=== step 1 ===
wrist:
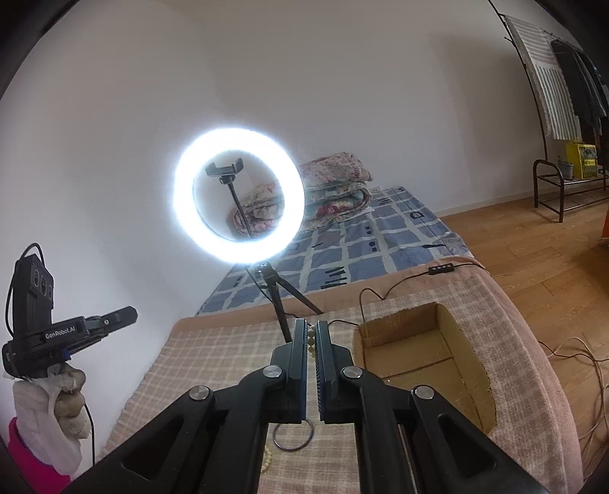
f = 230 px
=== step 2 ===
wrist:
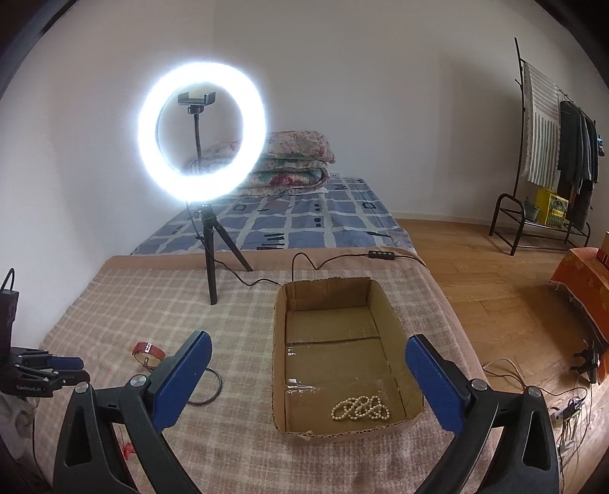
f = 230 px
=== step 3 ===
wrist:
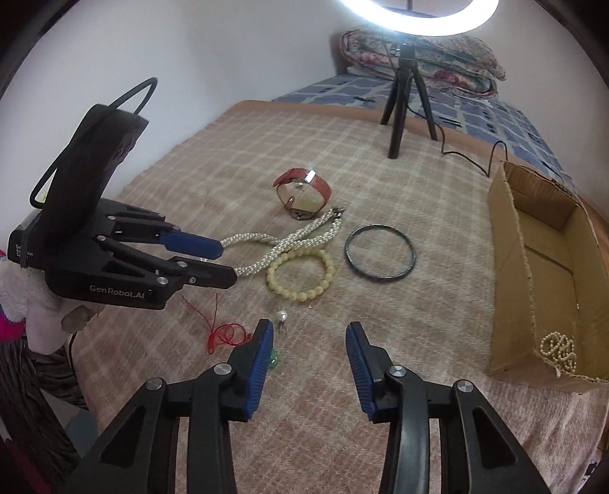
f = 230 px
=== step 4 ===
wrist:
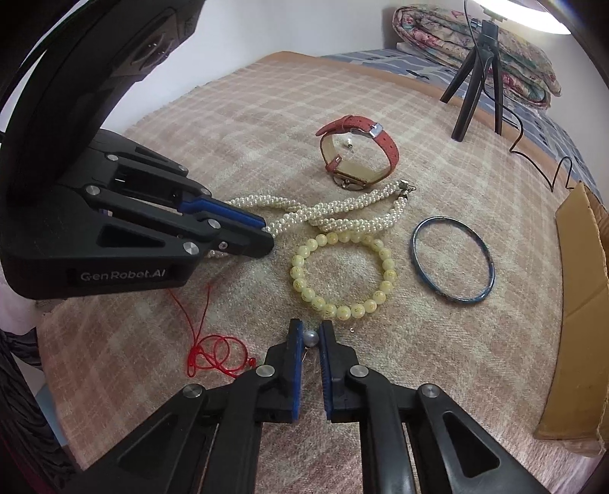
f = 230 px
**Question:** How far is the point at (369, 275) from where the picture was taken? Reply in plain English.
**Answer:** Relative to the camera, the point at (369, 275) sits at a depth of 5.4 in.

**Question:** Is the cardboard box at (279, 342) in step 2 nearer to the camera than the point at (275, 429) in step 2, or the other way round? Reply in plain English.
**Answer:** Between the point at (275, 429) in step 2 and the cardboard box at (279, 342) in step 2, the one closer to the camera is the point at (275, 429) in step 2.

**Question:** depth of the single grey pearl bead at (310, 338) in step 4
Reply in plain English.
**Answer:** The photo places the single grey pearl bead at (310, 338) in step 4 at a depth of 4.6 in.

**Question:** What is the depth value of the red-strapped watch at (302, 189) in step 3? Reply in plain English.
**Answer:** From the lens, the red-strapped watch at (302, 189) in step 3 is about 9.5 in away.

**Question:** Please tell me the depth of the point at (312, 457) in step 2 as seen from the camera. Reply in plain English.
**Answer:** The point at (312, 457) in step 2 lies at roughly 8.3 in from the camera.

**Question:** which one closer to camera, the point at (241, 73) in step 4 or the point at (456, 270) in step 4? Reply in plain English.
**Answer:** Between the point at (241, 73) in step 4 and the point at (456, 270) in step 4, the one more in the foreground is the point at (456, 270) in step 4.

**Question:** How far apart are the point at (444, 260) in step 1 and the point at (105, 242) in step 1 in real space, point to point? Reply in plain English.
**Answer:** The direct distance between the point at (444, 260) in step 1 and the point at (105, 242) in step 1 works out to 40.0 in.

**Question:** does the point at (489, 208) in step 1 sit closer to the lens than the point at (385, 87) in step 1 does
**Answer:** No.

